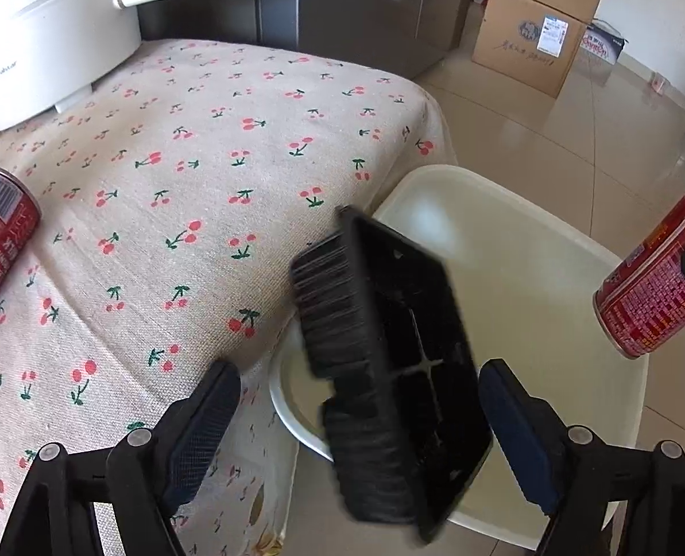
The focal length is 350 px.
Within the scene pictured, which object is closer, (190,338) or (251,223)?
(190,338)

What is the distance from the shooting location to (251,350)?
4.82 inches

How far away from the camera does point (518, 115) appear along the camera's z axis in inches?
30.80

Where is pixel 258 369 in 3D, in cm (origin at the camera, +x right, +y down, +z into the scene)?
(-3.2, 3.5, 13.0)

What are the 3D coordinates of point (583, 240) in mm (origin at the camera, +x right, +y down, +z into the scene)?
(189, -29, 230)

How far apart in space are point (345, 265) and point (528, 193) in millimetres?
629

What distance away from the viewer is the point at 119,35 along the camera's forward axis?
238 millimetres

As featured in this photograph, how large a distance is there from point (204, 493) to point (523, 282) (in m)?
0.292

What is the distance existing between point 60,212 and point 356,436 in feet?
0.640

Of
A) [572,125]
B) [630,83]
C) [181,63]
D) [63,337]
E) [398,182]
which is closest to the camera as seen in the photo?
[63,337]

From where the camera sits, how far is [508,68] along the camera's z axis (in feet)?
3.068

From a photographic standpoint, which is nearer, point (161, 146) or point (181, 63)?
point (161, 146)

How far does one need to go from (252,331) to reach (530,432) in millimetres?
95

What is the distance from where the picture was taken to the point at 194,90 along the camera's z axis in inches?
8.87

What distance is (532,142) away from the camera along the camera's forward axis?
2.333ft

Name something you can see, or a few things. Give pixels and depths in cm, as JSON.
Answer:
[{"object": "white bin", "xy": [533, 256], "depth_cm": 26.5}]

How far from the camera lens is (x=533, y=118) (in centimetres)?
78.4

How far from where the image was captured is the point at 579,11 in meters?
0.650
